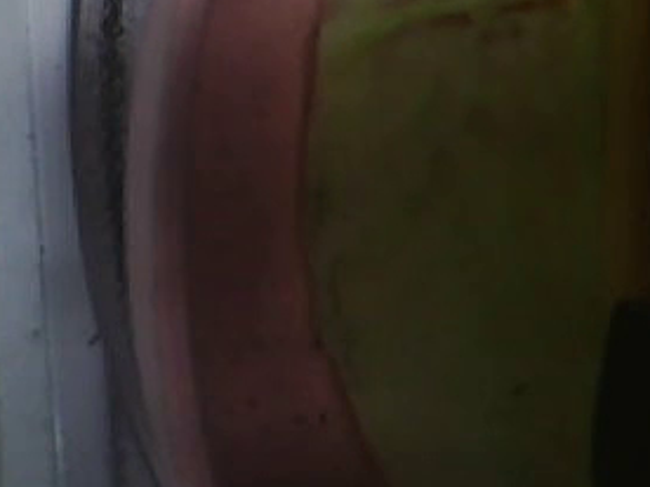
Prompt: Compare the depth of the spot at (154, 217) and the spot at (337, 107). Which is farther?
Response: the spot at (337, 107)

Prompt: Check whether the distance from the camera to the round pink plate at (227, 276) exceeds 8 centimeters.
Response: yes

Prompt: Can you tell how far the spot at (408, 217) is from the camera in cm?
Response: 15.8 centimeters

Prompt: How far does the round pink plate at (227, 276) sit from the sandwich at (507, 179) in cm?
Response: 4.0 centimeters

Prompt: please estimate depth for the sandwich at (507, 179)
[cm]
Response: 15.9 centimeters

Prompt: How far does the spot at (208, 243) lie from the point of view of this shot in cm?
Response: 15.0 centimeters

Prompt: The spot at (31, 8) is how far from the camera in cm?
Response: 14.5 centimeters

Prompt: Not the pixel distance, the real one: how far is the spot at (486, 422) from the spot at (154, 217) in cm?
Response: 6.3 centimeters

